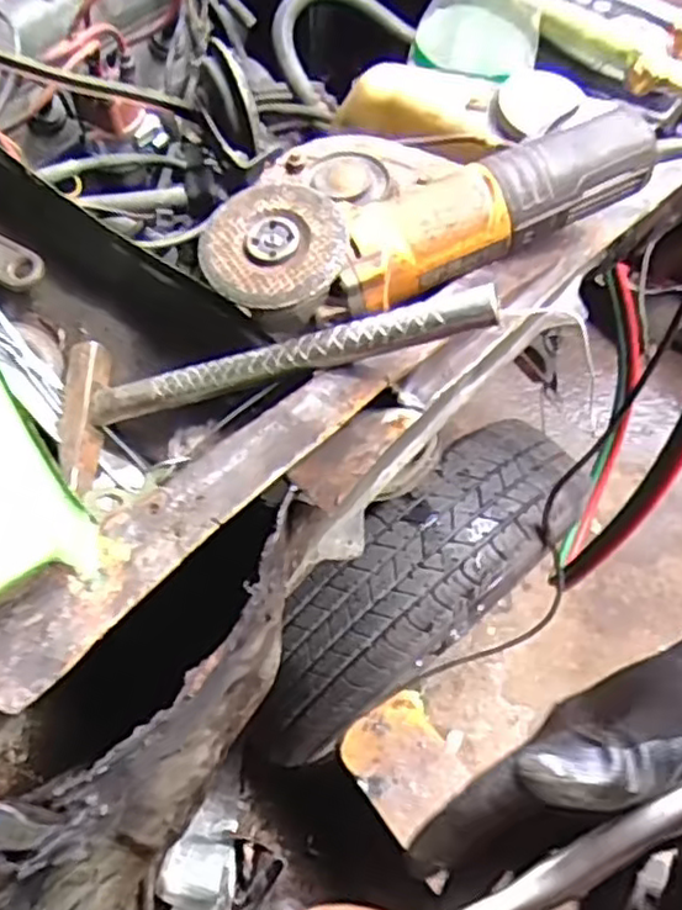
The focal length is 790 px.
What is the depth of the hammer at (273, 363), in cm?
45.9
